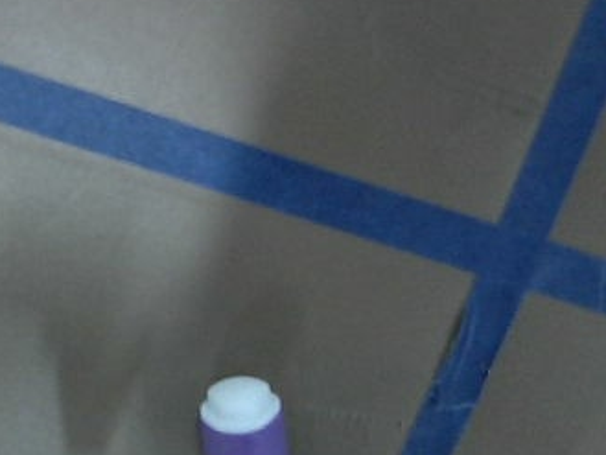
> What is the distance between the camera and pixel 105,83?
About 14.9 cm
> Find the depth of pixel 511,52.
About 15.7 cm
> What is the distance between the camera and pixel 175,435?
About 16.7 cm
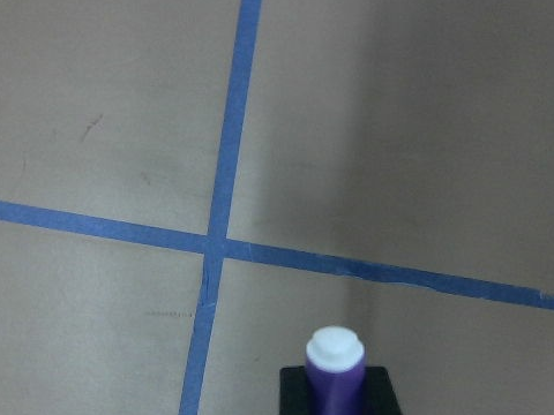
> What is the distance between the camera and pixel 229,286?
About 28.3 cm
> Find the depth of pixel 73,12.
About 26.2 cm
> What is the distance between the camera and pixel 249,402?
About 29.2 cm
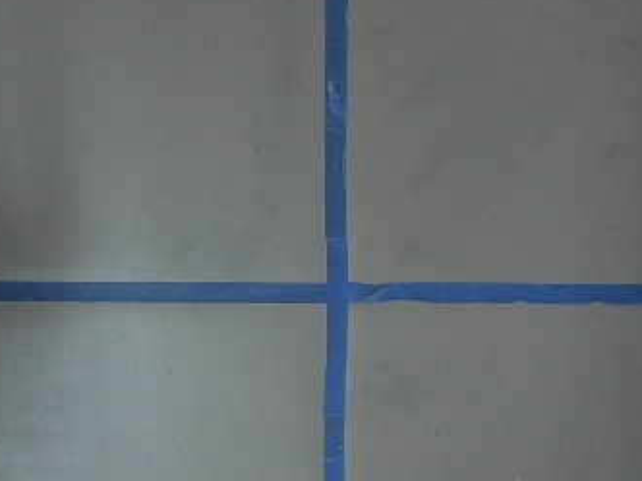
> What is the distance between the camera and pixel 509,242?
About 41.9 cm
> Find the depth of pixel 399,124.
About 41.1 cm
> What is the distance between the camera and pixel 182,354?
About 43.3 cm
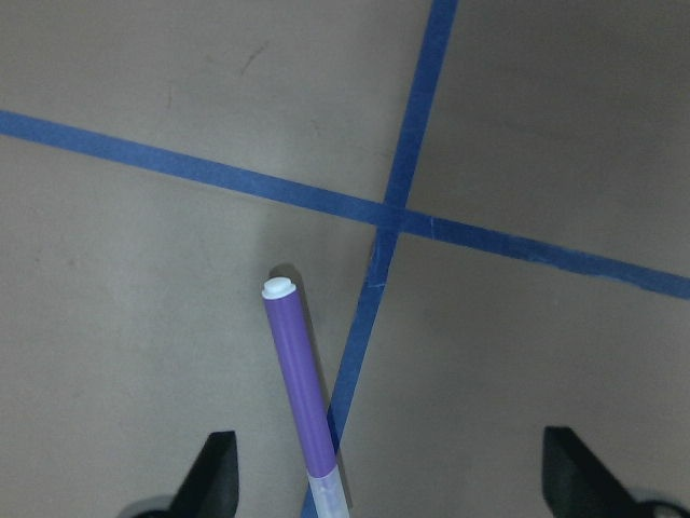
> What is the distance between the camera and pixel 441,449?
About 25.1 cm
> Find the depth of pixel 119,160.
About 21.0 cm
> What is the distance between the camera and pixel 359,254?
About 22.3 cm
